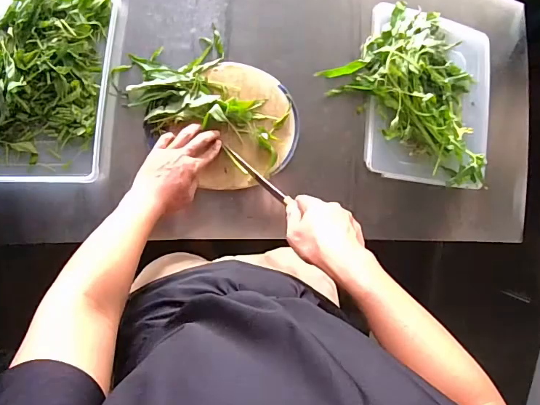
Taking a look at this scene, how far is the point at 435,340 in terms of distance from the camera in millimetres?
464

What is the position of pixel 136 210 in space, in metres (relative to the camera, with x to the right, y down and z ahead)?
(-0.174, 0.007, 0.570)

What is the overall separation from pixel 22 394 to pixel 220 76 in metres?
0.603

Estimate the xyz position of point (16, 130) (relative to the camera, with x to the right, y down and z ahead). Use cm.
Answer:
(-43.5, -14.0, 68.0)

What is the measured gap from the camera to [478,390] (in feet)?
1.385

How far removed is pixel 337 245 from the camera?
555 mm

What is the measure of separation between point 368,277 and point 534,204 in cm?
68.8

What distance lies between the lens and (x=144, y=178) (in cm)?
66.0

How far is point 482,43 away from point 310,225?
62.3 cm

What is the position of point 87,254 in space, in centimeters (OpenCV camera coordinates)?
(-19.9, 5.2, 45.6)

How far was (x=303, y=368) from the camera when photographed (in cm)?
31.5

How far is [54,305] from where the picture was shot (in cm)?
37.1

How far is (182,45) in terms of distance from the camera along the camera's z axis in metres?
0.745

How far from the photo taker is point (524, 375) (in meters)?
0.940

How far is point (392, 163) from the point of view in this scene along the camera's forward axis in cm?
83.0
